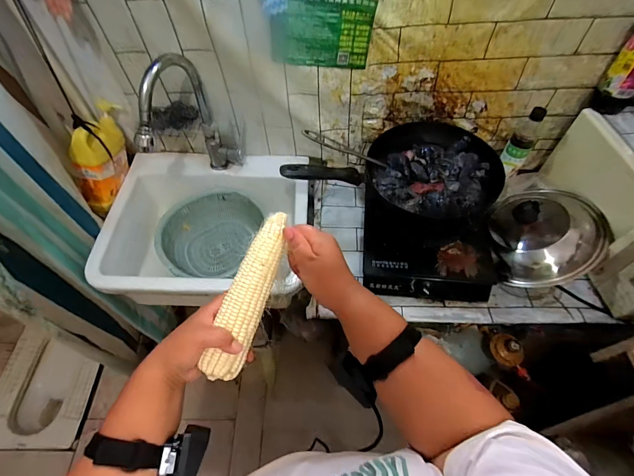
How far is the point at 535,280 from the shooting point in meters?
0.757

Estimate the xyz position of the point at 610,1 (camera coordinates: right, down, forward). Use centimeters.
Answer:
(55.5, -44.7, 64.1)

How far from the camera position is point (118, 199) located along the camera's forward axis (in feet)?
2.798

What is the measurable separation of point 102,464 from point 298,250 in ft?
0.968

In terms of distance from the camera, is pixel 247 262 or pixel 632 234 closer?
pixel 247 262

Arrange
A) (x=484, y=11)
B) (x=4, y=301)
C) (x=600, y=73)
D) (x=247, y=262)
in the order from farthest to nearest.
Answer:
(x=600, y=73)
(x=484, y=11)
(x=4, y=301)
(x=247, y=262)

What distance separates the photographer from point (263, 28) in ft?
2.233

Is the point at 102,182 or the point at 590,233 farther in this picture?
the point at 102,182

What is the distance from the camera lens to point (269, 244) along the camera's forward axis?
0.429 meters

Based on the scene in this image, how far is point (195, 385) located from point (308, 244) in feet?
3.810

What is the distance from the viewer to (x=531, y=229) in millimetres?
836

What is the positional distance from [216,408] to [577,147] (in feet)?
4.599

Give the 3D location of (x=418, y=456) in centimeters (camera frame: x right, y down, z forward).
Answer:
(10.9, 23.4, 36.3)

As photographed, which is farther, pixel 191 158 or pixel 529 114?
pixel 191 158

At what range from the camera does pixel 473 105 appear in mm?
808

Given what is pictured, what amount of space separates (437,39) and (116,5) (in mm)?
641

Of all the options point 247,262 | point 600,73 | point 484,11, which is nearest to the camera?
point 247,262

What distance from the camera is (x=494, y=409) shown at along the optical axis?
1.154 feet

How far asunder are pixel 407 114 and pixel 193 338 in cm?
70.8

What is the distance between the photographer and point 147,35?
0.700 metres

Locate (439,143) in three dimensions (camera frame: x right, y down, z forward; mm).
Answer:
(293, -225, 808)

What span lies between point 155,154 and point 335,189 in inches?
19.63

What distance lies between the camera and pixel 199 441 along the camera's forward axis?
15.43 inches
